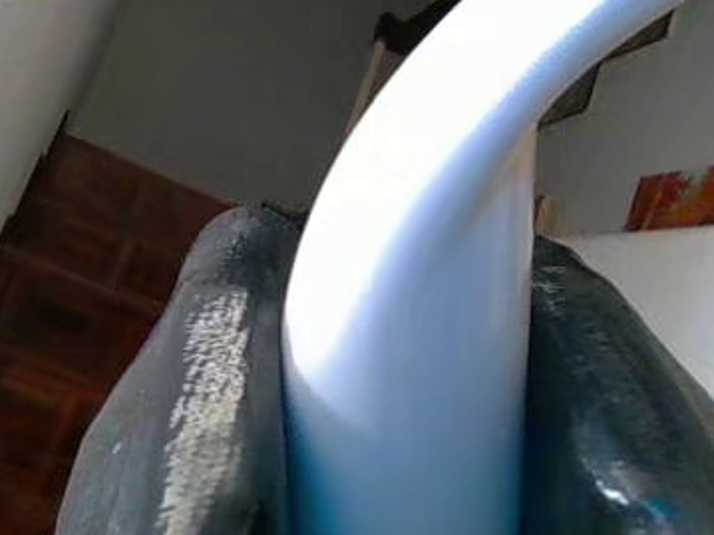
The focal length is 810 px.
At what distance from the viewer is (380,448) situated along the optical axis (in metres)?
0.063

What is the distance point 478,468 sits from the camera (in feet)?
0.216

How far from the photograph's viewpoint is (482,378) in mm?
65

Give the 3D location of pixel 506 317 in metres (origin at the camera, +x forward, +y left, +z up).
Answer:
(0.065, -0.011, -0.004)

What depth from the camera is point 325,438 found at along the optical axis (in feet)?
0.208

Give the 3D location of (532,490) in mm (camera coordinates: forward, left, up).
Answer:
(67, -13, -17)

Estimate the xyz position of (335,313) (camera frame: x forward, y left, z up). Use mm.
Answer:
(63, 2, -3)

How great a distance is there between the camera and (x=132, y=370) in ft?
0.208

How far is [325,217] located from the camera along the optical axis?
65mm

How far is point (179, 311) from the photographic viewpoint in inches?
2.68

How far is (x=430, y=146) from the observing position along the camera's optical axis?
0.201 feet

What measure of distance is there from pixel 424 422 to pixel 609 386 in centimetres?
1.4

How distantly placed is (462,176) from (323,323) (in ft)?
0.050

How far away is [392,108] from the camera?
6.5 centimetres
